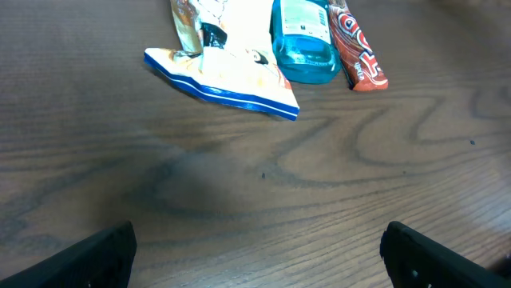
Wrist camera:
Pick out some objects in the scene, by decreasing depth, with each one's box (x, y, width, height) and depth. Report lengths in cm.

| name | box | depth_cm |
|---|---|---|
| blue bottle | [271, 0, 70, 84] | 27.1 |
| white blue plastic bag | [145, 0, 154, 120] | 22.7 |

